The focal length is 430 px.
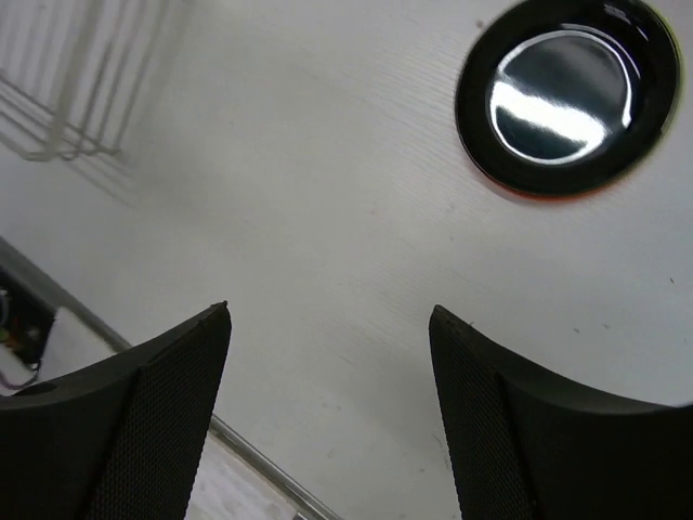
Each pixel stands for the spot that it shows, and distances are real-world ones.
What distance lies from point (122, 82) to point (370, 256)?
1.190 ft

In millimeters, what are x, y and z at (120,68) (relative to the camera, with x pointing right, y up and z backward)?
(-265, 232, -491)

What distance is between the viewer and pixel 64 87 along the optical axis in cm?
52.5

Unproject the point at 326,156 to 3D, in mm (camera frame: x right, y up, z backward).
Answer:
(-20, 107, -411)

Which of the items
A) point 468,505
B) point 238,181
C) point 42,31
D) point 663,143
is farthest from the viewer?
point 42,31

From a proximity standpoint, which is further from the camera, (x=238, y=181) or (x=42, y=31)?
(x=42, y=31)

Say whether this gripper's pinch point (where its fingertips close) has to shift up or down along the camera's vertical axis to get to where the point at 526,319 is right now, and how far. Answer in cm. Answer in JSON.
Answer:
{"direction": "down", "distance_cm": 2.8}

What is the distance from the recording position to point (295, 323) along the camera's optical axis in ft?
1.45

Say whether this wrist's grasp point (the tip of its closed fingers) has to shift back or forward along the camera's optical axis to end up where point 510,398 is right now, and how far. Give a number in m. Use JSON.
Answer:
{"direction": "back", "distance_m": 0.073}

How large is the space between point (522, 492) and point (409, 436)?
0.36 metres

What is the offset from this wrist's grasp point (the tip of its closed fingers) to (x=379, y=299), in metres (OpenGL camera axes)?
(0.038, -0.015, -0.256)

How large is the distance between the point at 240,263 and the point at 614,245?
0.35 metres

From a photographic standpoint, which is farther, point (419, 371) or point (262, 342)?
point (262, 342)

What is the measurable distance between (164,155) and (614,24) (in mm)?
443

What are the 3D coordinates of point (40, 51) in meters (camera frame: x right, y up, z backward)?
(-0.389, 0.273, -0.533)

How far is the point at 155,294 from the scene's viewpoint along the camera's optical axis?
0.51 meters

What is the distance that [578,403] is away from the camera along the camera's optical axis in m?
0.07

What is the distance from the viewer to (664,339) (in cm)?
32.5

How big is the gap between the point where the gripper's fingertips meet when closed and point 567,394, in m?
0.09

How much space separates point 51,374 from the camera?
1.921ft

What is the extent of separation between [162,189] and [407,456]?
1.293ft

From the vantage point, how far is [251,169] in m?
0.44

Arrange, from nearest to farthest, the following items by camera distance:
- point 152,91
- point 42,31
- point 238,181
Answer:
point 238,181, point 152,91, point 42,31

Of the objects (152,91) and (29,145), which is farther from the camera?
(29,145)

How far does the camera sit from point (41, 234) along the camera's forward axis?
57.2 centimetres

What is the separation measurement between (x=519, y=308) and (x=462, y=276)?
5.4 centimetres

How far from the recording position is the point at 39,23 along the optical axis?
0.53 meters
